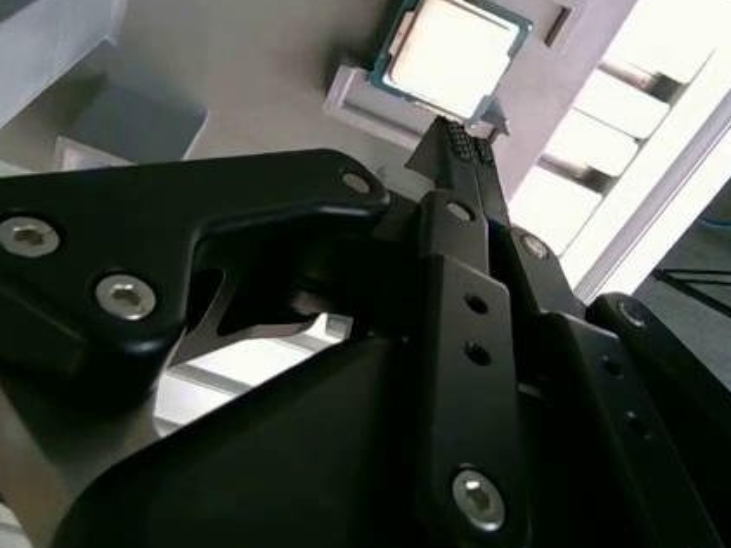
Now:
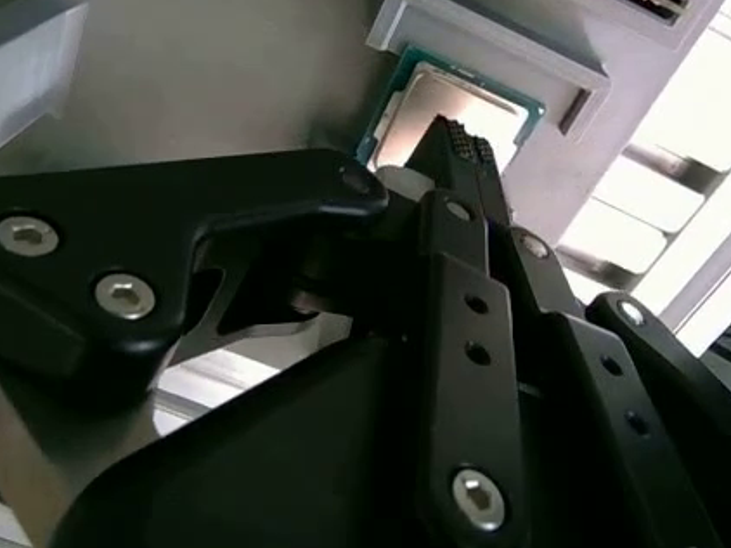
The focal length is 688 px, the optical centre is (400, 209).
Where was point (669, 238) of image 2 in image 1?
[640, 144]
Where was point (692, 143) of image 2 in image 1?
[658, 57]
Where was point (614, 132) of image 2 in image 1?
[591, 47]
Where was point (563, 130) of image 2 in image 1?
[548, 44]
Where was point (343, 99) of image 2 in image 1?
[361, 21]
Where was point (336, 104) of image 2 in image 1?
[355, 27]
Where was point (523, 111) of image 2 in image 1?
[515, 28]
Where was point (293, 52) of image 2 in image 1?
out of view
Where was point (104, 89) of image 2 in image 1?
[154, 16]
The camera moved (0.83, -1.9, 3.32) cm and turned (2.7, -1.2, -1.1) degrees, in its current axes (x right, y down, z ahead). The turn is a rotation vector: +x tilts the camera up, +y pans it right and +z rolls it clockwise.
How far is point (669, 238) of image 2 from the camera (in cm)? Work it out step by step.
In image 1: (640, 144)
Lens distortion: small
Without the rotation = (640, 144) rotated by (-2.7, 1.2, 1.1) degrees = (656, 181)
Parallax in y = 181 - 238 = -57 px
Pixels from centre = 181 - 209 = -28 px
Depth = (focal length · move down - pixels from centre · move ahead) / parallax = (688 · (-1.9) - (-28) · 3.32) / (-57) = (-1307.2 - (-92.96)) / (-57) = -1214.24 / (-57) = 21.3 cm
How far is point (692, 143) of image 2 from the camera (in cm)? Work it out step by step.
In image 1: (658, 57)
Lens distortion: small
Without the rotation = (658, 57) rotated by (-2.7, 1.2, 1.1) degrees = (675, 95)
Parallax in y = 95 - 143 = -48 px
Pixels from centre = 95 - 209 = -114 px
Depth = (focal length · move down - pixels from centre · move ahead) / parallax = (688 · (-1.9) - (-114) · 3.32) / (-48) = (-1307.2 - (-378.48)) / (-48) = -928.72 / (-48) = 19.3 cm
